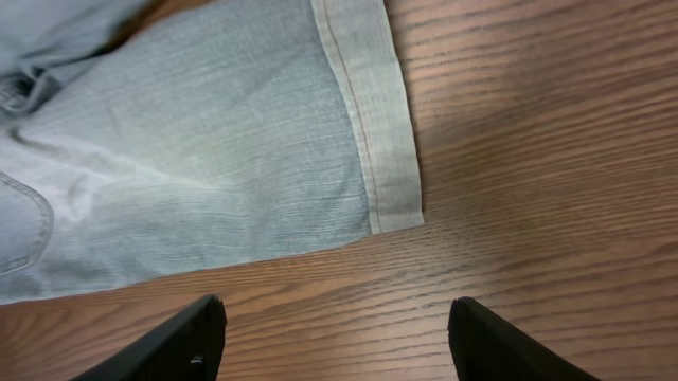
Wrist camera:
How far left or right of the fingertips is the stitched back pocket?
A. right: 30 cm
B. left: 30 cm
B. left: 30 cm
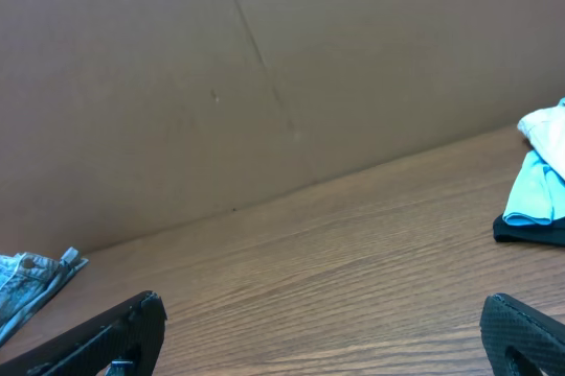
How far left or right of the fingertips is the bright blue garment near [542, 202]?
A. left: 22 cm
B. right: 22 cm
B. right: 22 cm
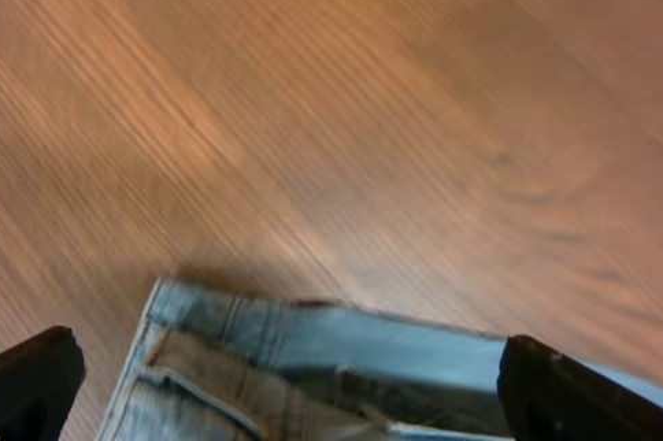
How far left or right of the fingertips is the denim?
left: 2 cm
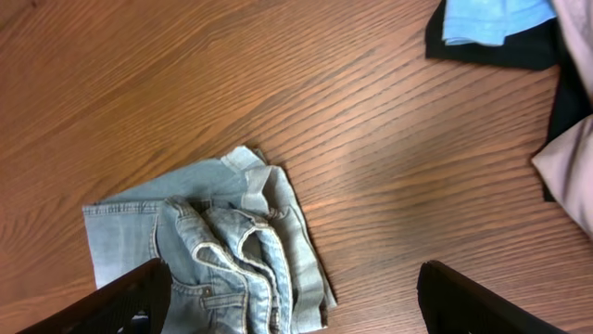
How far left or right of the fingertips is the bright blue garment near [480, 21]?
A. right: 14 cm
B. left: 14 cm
A. right: 14 cm
